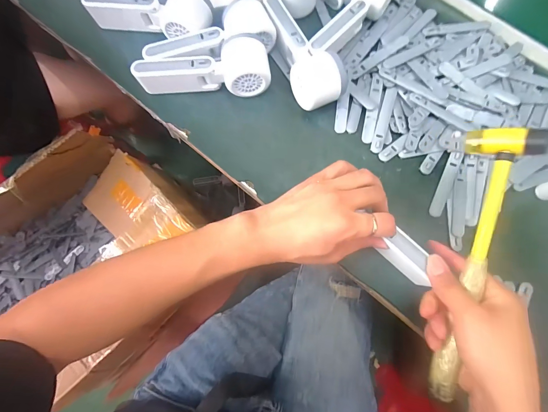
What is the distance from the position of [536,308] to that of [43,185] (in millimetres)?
820

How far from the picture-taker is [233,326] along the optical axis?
1.458ft

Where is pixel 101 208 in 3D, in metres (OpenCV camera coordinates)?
(-0.382, 0.005, 0.625)

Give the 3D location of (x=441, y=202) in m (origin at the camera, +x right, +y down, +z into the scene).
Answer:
(0.214, -0.005, 0.361)

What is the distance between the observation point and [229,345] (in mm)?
423

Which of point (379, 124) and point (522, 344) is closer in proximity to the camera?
point (522, 344)

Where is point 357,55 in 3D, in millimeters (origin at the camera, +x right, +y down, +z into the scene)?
(116, -209, 393)

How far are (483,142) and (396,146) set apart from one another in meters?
0.106

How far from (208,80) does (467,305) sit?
382 mm

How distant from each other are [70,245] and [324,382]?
0.641 meters

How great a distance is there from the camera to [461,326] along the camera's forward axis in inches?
10.04

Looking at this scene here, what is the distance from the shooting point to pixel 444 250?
308 mm

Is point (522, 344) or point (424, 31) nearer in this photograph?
point (522, 344)

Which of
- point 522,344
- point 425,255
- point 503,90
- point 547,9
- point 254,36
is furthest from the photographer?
point 547,9

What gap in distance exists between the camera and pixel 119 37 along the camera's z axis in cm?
41.7

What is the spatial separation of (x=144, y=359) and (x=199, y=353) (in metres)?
0.449

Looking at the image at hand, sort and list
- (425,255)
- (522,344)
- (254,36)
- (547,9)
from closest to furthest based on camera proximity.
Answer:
1. (522,344)
2. (425,255)
3. (254,36)
4. (547,9)

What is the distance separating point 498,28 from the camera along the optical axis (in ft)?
1.341

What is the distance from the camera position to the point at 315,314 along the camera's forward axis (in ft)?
1.442

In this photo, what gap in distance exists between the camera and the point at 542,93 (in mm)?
386

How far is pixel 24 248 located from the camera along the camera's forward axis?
2.007ft

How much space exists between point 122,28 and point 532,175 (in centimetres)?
59.6
